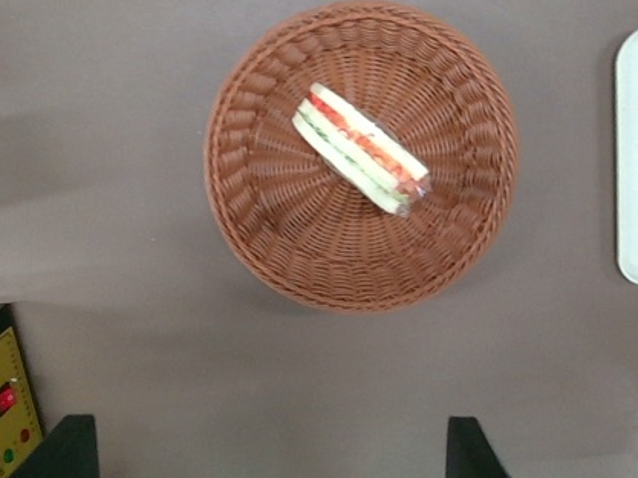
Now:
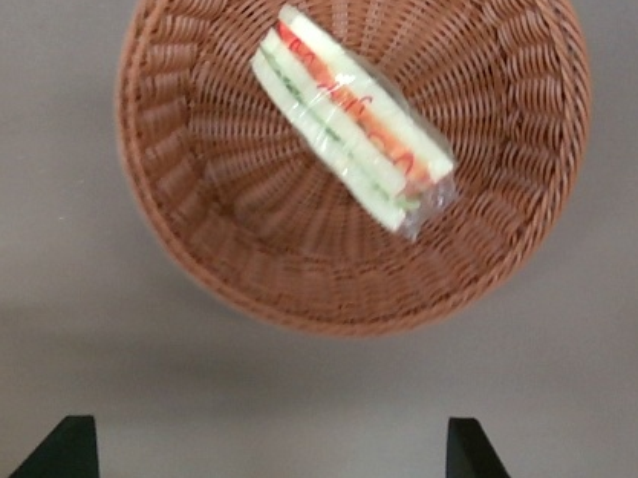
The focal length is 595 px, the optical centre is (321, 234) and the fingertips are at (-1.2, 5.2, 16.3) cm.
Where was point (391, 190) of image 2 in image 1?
[389, 187]
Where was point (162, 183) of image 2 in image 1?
[232, 204]
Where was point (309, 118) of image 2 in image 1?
[333, 151]
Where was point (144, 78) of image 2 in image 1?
[223, 132]
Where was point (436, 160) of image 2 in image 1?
[415, 168]
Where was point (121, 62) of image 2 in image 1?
[210, 120]
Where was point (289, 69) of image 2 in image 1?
[319, 122]
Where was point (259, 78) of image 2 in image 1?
[298, 130]
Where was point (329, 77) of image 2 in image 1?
[345, 124]
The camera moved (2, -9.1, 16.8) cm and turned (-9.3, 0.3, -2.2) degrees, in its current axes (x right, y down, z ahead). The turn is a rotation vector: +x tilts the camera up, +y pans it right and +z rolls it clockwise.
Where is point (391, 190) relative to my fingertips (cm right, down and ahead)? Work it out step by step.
Same point in image 1: (389, 187)
Lens distortion: small
With the camera's turn undone = (389, 187) rotated by (9.3, -0.3, 2.2) degrees = (391, 90)
Shift in y = 90 - 190 = -100 px
Pixels from centre = 90 - 234 = -144 px
Depth = (focal length × move down - pixels from centre × move ahead) / shift = (595 × (-9.1) - (-144) × 16.8) / (-100) = (-5414.5 - (-2419.2)) / (-100) = -2995.3 / (-100) = 30.0 cm
Right of the camera = (x - centre x) × depth / focal length = (391 - 321) × 30.0 / 595 = 3.5 cm
Down from the camera = (y - centre y) × depth / focal length = (190 - 234) × 30.0 / 595 = -2.2 cm
Offset = (right, down, depth) - fingertips = (3.5, -2.2, 30.0) - (-1.2, 5.2, 16.3) = (4.7, -7.4, 13.7) cm
Is that point where the fingertips would close? no
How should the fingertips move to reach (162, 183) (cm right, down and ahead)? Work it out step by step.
Same point in image 1: (232, 204)
Lens distortion: small
With the camera's turn undone = (232, 204) rotated by (9.3, -0.3, 2.2) degrees = (230, 102)
Shift in y = 102 - 183 = -81 px
Pixels from centre = 102 - 234 = -132 px
Depth = (focal length × move down - pixels from centre × move ahead) / shift = (595 × (-9.1) - (-132) × 16.8) / (-81) = (-5414.5 - (-2217.6)) / (-81) = -3196.9 / (-81) = 39.5 cm
Right of the camera = (x - centre x) × depth / focal length = (162 - 321) × 39.5 / 595 = -10.6 cm
Down from the camera = (y - centre y) × depth / focal length = (183 - 234) × 39.5 / 595 = -3.4 cm
Offset = (right, down, depth) - fingertips = (-10.6, -3.4, 39.5) - (-1.2, 5.2, 16.3) = (-9.4, -8.6, 23.2) cm
Is that point where the fingertips would close? no
